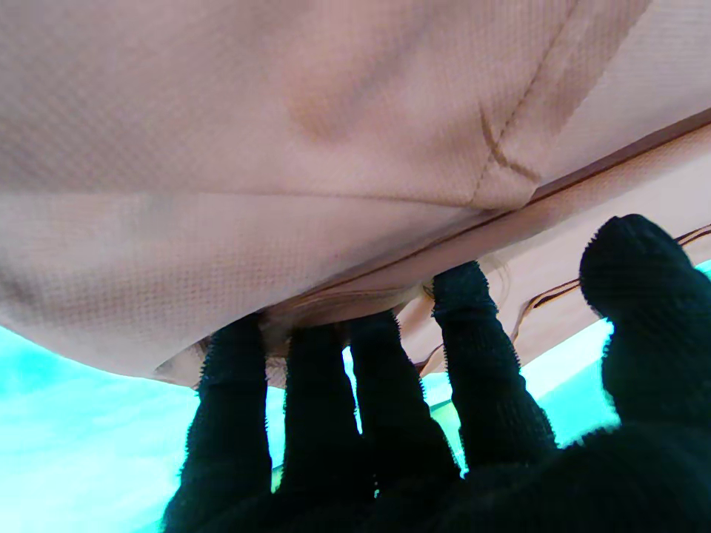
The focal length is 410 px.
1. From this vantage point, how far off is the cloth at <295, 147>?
3.7 in from the camera.
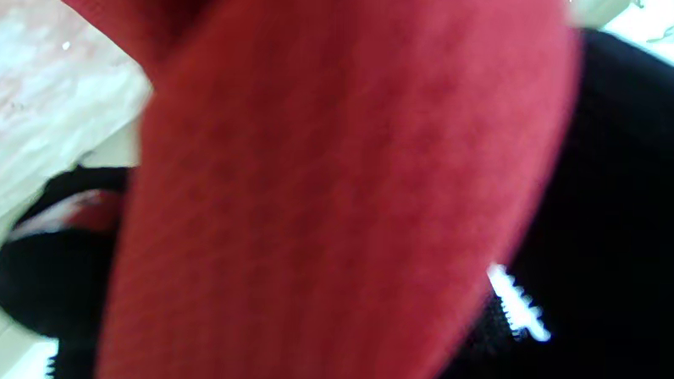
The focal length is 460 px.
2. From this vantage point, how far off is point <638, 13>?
25.4 in from the camera.
